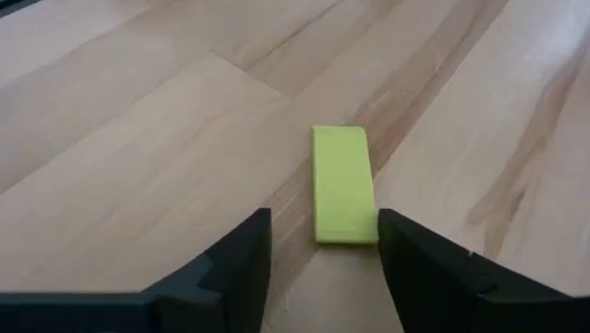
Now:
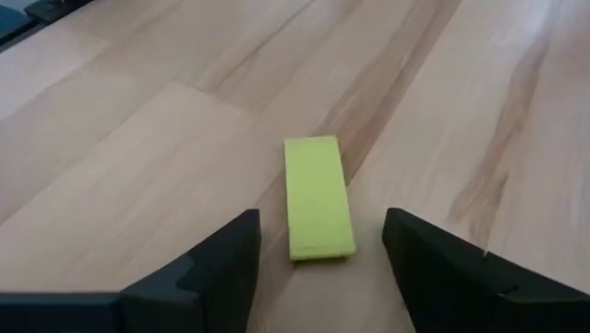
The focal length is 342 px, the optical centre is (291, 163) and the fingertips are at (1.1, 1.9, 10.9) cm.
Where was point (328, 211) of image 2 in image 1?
[354, 199]
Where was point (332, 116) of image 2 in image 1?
[364, 109]
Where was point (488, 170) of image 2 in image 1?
[507, 182]
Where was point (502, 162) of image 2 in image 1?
[521, 177]
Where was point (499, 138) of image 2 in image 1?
[520, 153]
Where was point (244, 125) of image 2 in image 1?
[277, 108]
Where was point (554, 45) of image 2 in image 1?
[585, 69]
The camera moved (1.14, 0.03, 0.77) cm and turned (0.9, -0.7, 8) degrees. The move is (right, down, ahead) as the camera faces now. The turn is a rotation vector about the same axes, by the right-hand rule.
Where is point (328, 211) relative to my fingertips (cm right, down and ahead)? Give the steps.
Same point in image 1: (354, 199)
Lens distortion: small
Corrected for the turn = (354, 199) rotated by (-0.9, 0.7, -8) degrees = (363, 195)
Disparity in x = 363 - 328 = 35 px
Pixels from centre = 363 - 291 = 72 px
Depth = (focal length · move right - pixels from centre · move ahead) / disparity = (342 · 1.14 - 72 · 0.77) / 35 = (389.88 - 55.44) / 35 = 334.44 / 35 = 9.6 cm
Right of the camera = (x - centre x) · depth / focal length = (328 - 291) · 9.6 / 342 = 1.0 cm
Down from the camera = (y - centre y) · depth / focal length = (211 - 163) · 9.6 / 342 = 1.3 cm
Offset = (right, down, depth) - fingertips = (1.0, 1.3, 9.6) - (1.1, 1.9, 10.9) = (-0.1, -0.6, -1.3) cm
Between the fingers? yes
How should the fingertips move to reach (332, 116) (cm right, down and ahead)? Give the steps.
Same point in image 1: (364, 109)
Lens distortion: small
Corrected for the turn = (364, 109) rotated by (-0.9, 0.7, -8) degrees = (360, 104)
Disparity in x = 360 - 332 = 28 px
Pixels from centre = 360 - 291 = 69 px
Depth = (focal length · move right - pixels from centre · move ahead) / disparity = (342 · 1.14 - 69 · 0.77) / 28 = (389.88 - 53.13) / 28 = 336.75 / 28 = 12.0 cm
Right of the camera = (x - centre x) · depth / focal length = (332 - 291) · 12.0 / 342 = 1.4 cm
Down from the camera = (y - centre y) · depth / focal length = (116 - 163) · 12.0 / 342 = -1.6 cm
Offset = (right, down, depth) - fingertips = (1.4, -1.6, 12.0) - (1.1, 1.9, 10.9) = (0.3, -3.5, 1.1) cm
Between the fingers? no
